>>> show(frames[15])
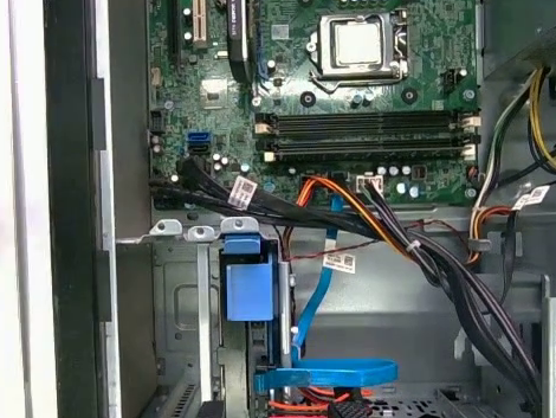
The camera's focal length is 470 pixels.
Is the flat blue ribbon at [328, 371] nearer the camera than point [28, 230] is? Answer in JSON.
{"value": true}
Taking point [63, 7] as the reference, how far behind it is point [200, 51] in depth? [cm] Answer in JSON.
{"value_cm": 16.0}
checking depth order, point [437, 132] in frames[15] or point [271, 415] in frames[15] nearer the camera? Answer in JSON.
{"value": "point [271, 415] in frames[15]"}
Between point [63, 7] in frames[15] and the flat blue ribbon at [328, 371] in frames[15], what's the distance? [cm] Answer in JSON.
{"value_cm": 19.9}
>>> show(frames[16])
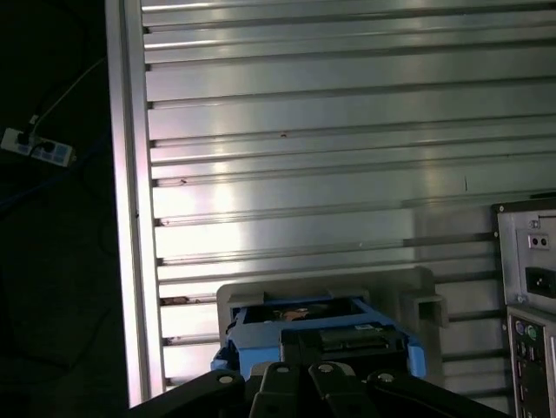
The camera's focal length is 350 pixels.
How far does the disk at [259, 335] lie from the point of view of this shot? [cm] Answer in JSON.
{"value_cm": 20.9}
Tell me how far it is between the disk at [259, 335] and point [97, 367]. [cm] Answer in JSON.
{"value_cm": 119.6}
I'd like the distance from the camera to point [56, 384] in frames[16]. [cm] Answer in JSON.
{"value_cm": 114.2}
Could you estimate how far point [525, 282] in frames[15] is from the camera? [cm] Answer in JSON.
{"value_cm": 36.4}
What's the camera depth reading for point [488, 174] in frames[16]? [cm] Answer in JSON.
{"value_cm": 35.4}
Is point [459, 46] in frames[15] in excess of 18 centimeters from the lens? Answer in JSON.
{"value": true}
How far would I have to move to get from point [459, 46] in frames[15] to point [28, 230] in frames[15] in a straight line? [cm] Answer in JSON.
{"value_cm": 36.8}
